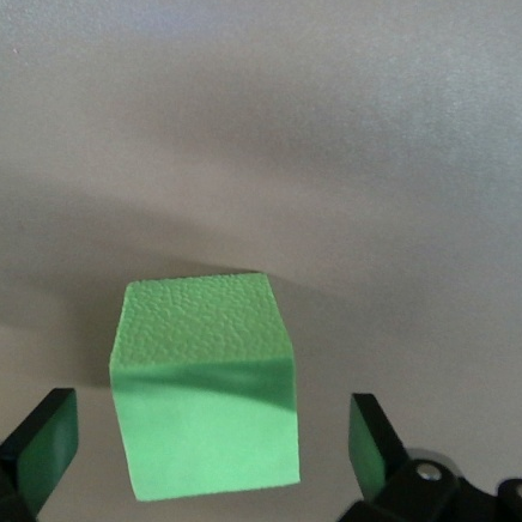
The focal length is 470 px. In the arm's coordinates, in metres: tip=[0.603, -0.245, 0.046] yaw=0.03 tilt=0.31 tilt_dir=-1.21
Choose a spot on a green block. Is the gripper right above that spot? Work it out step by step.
Green block: pixel (204, 366)
Spot straight below the gripper: (214, 415)
Gap right in the picture ≈ -0.002 m
Gap up in the picture ≈ 0.027 m
Picture right, in the arm's axes = (cos(yaw), sin(yaw)) = (cos(0.03), sin(0.03)) = (1.000, 0.030)
Picture up, in the arm's axes = (-sin(yaw), cos(yaw)) = (-0.030, 1.000)
Move = gap right × picture right + gap up × picture up = -0.002 × (1.000, 0.030) + 0.027 × (-0.030, 1.000) = (-0.003, 0.027) m
New position = tip + move = (0.603, -0.245) + (-0.003, 0.027) = (0.600, -0.218) m
Length of the move = √((-0.003)² + 0.027²) = 0.027 m
Lined up (within 0.02 m)? 0.027 ≥ 0.02, so no
